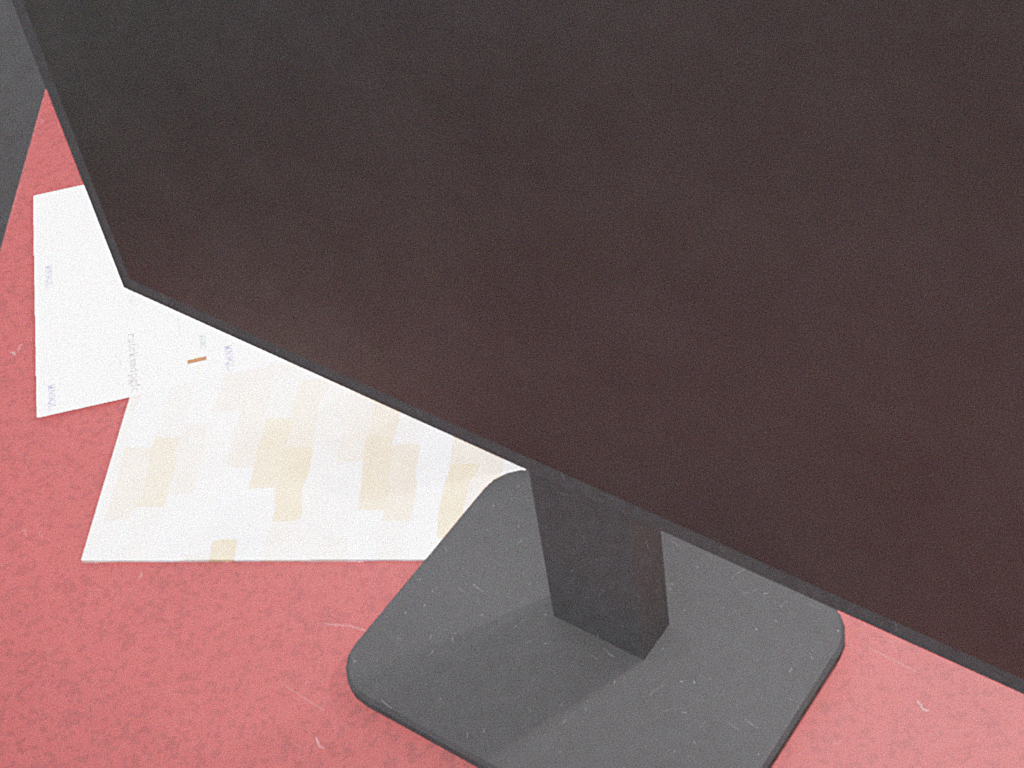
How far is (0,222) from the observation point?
7.882ft

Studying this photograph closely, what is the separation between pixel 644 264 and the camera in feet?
2.196

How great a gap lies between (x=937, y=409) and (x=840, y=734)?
300mm

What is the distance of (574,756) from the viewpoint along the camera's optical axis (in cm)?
87.5

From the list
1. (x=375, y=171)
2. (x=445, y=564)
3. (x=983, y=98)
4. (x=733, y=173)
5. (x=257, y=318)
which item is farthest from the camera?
(x=445, y=564)

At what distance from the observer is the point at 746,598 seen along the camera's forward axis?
0.925 m

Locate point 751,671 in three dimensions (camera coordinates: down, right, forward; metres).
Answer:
(0.144, 0.120, 0.896)

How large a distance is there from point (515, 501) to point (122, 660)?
0.228 m

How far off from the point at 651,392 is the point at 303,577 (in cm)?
32.8

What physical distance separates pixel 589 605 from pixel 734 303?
0.288m

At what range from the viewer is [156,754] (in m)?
0.918

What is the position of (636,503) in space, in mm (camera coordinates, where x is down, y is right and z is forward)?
(53, 55, 789)

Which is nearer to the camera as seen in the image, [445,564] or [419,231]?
[419,231]

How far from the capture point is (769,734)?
87.0 centimetres

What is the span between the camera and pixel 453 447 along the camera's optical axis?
103.1 centimetres

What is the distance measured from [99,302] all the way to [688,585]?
445 millimetres

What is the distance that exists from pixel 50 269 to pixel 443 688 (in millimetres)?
442

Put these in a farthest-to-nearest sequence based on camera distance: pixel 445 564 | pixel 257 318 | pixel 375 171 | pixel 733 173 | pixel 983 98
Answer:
pixel 445 564 > pixel 257 318 > pixel 375 171 > pixel 733 173 > pixel 983 98

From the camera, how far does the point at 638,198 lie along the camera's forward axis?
2.116ft

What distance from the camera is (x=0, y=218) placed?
7.901 ft

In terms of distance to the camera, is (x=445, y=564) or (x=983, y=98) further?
(x=445, y=564)

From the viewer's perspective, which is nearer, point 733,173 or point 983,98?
point 983,98

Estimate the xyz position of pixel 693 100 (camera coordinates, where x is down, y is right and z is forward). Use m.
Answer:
(-0.094, 0.060, 0.594)
